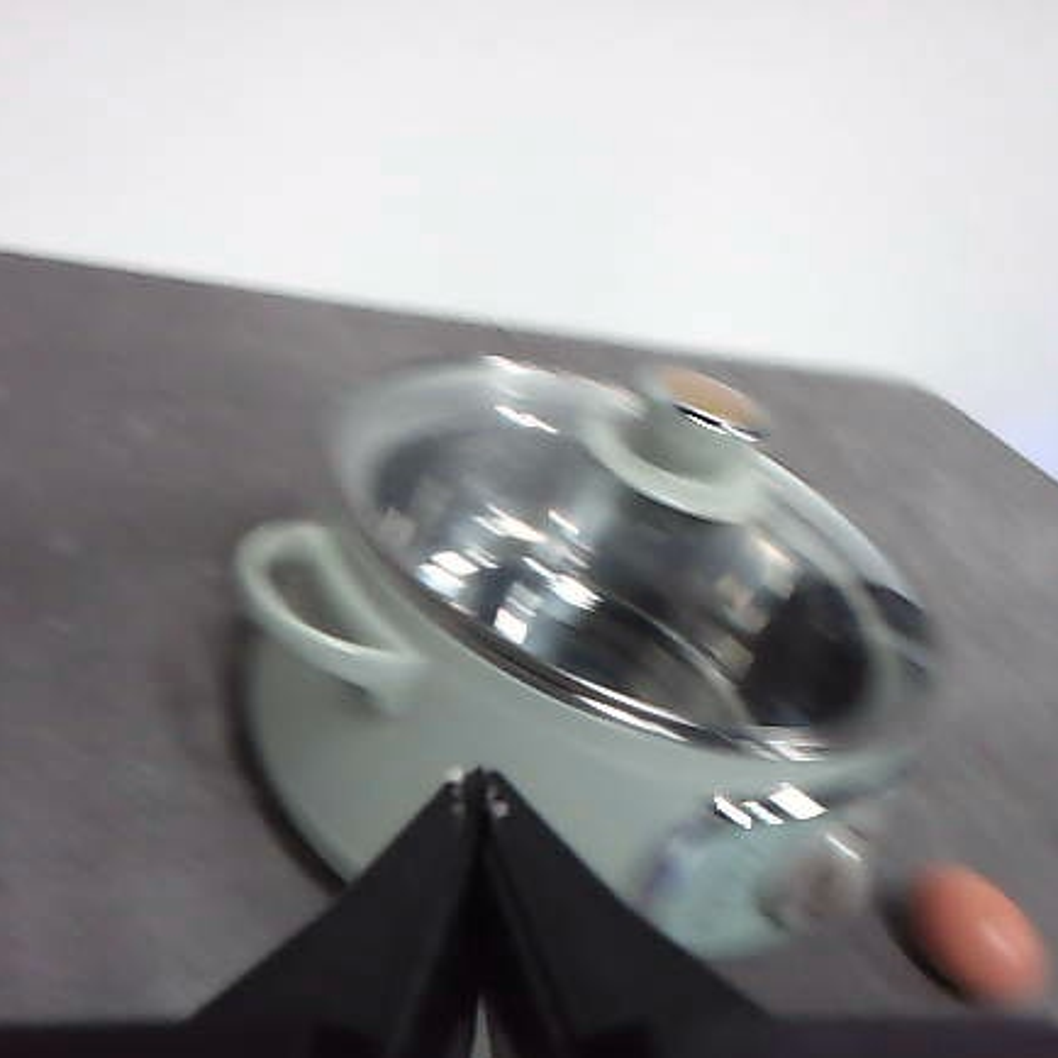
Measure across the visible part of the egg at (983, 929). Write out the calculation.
Actual size ≈ 4.3 cm
Edges: (943, 974), (1010, 899)
Apparent size = √((1010 − 943)² + (974 − 899)²) = 101 px
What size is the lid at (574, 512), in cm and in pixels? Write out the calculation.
Actual size ≈ 23.8 cm
Edges: (342, 417), (926, 657)
Apparent size = √((926 − 342)² + (657 − 417)²) = 631 px
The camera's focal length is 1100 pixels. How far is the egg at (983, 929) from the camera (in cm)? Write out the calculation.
Depth = focal length × actual size / apparent size = 1100 × 4.3 / 101 = 46.8 cm
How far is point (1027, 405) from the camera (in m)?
1.351
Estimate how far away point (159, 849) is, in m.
0.394
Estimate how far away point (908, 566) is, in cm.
81.6
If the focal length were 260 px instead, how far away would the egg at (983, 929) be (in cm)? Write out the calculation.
Depth = focal length × actual size / apparent size = 260 × 4.3 / 101 = 11.1 cm
